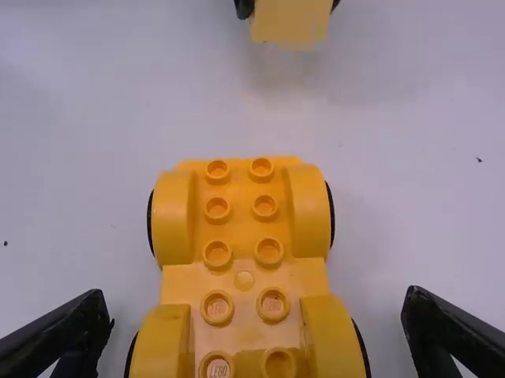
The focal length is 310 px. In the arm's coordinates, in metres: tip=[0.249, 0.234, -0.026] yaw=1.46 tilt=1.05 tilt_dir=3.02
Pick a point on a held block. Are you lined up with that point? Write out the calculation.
Held block: pixel (290, 20)
Where the gripper would land, going straight down: (255, 305)
Gap right in the picture ≈ 0.016 m
Gap up in the picture ≈ 0.109 m
Picture right, in the arm's axes = (cos(yaw), sin(yaw)) = (cos(1.46), sin(1.46)) = (0.111, 0.994)
Picture up, in the arm's axes = (-sin(yaw), cos(yaw)) = (-0.994, 0.111)
Move = gap right × picture right + gap up × picture up = 0.016 × (0.111, 0.994) + 0.109 × (-0.994, 0.111) = (-0.107, 0.028) m
Target = tip + move = (0.249, 0.234) + (-0.107, 0.028) = (0.142, 0.262) m
Length of the move = √((-0.107)² + 0.028²) = 0.111 m
Lined up (within 0.02 m)? 0.111 ≥ 0.02, so no
